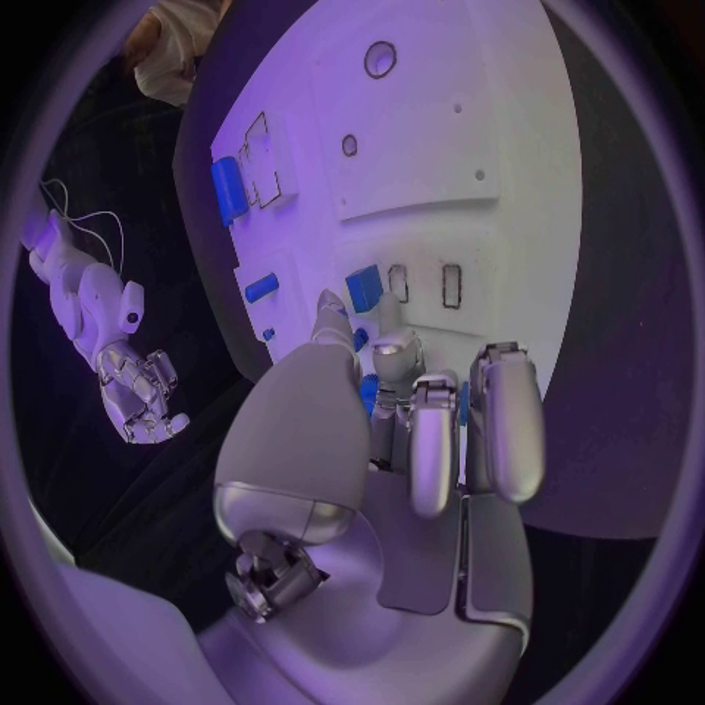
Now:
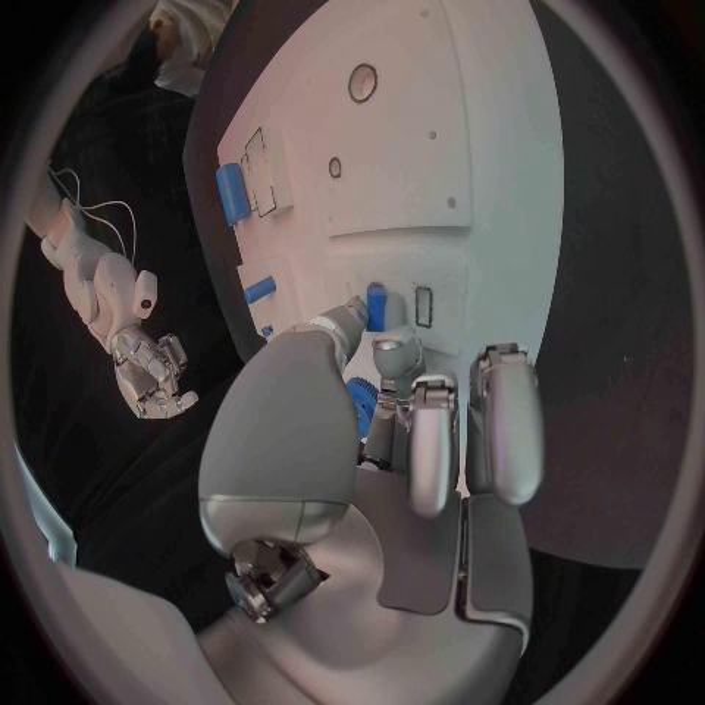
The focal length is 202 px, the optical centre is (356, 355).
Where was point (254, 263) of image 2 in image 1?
[253, 262]
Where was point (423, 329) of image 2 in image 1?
[451, 311]
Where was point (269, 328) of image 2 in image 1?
[271, 331]
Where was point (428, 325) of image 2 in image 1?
[456, 305]
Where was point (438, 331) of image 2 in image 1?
[467, 311]
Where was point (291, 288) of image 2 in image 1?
[296, 284]
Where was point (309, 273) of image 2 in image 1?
[316, 265]
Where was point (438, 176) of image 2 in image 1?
[464, 149]
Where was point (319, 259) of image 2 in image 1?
[329, 247]
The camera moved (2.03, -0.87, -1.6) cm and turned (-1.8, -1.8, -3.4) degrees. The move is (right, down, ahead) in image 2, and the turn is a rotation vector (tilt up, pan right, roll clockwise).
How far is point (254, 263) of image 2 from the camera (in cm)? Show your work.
In image 1: (253, 262)
Lens distortion: too large to triangulate
Estimated depth ≈ 23.8 cm
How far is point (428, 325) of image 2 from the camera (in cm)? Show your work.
In image 1: (456, 305)
Lens distortion: too large to triangulate
Estimated depth ≈ 13.2 cm
